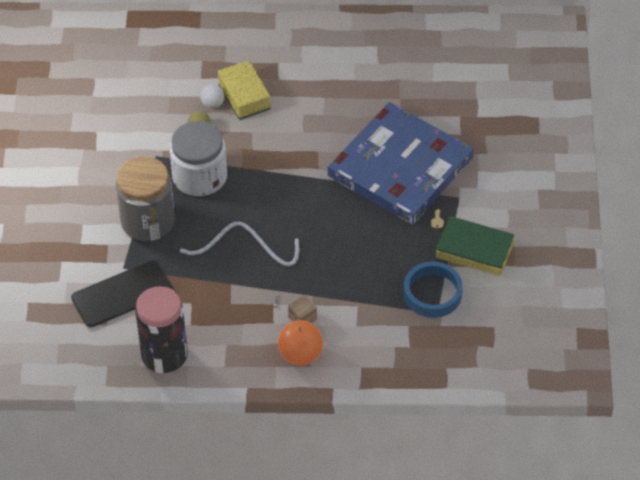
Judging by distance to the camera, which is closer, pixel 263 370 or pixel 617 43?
pixel 263 370

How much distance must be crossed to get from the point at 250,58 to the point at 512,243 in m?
0.59

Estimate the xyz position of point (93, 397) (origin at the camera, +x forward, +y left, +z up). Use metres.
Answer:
(3.413, 0.346, -0.241)

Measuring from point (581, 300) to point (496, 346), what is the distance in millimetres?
163

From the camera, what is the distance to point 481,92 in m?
3.77

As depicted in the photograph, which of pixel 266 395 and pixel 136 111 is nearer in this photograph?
pixel 266 395

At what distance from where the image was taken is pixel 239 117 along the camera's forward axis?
3.74 metres

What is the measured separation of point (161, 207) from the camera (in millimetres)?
3532

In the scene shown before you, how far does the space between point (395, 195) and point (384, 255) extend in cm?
10.6

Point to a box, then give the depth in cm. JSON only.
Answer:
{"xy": [400, 162], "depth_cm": 365.1}

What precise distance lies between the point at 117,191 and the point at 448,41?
0.68m

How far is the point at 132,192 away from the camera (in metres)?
3.50

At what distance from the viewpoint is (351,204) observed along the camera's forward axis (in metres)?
3.63

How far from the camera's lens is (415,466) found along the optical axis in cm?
425.8

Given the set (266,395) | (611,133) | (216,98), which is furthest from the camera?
(611,133)

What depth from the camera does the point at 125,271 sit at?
3.55m

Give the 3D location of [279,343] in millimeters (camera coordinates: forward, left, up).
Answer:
(3419, 62, -159)

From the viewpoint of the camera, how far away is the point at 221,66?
3.82 meters

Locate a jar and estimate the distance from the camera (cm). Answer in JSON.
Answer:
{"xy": [198, 158], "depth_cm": 357.2}
